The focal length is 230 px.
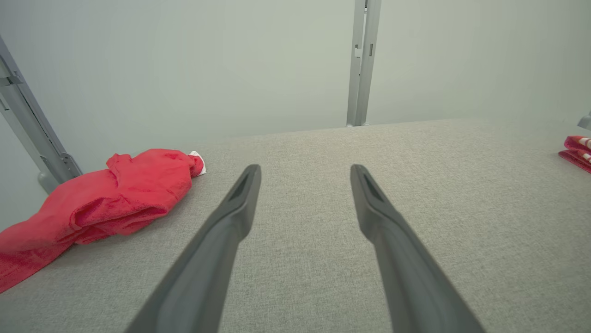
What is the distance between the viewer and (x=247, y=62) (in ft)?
2.215

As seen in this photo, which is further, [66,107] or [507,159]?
[66,107]

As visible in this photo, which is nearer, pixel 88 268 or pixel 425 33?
pixel 88 268

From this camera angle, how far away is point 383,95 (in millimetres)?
783

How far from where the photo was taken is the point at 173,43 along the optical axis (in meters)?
0.625

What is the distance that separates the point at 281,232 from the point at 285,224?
12 millimetres

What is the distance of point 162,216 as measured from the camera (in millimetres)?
281

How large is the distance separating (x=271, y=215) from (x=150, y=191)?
140 mm

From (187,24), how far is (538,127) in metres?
0.886

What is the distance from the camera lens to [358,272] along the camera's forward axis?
8.37 inches

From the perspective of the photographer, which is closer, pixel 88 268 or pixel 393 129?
pixel 88 268

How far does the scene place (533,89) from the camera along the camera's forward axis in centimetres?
83.2

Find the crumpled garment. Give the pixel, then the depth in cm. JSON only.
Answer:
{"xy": [124, 194], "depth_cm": 23.3}

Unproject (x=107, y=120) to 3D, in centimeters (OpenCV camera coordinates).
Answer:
(-60.5, -12.5, 70.9)

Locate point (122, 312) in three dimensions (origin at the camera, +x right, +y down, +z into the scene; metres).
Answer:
(-0.153, 0.136, 0.191)

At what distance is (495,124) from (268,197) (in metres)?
0.528

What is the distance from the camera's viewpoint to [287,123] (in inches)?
31.21

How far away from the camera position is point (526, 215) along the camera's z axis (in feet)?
0.838
